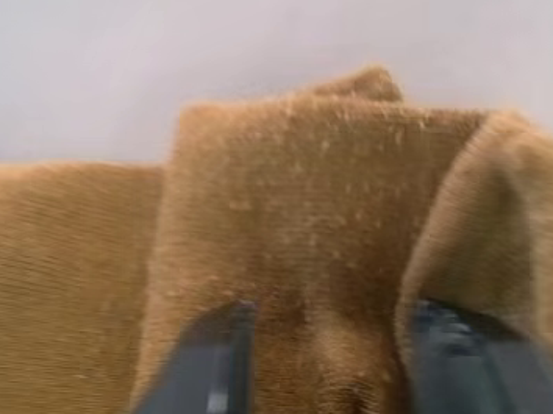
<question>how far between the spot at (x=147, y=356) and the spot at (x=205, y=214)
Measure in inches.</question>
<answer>~1.0 inches</answer>
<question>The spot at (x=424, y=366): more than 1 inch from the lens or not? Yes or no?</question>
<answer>yes</answer>
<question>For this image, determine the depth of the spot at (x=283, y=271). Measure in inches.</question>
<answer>~4.0 inches</answer>
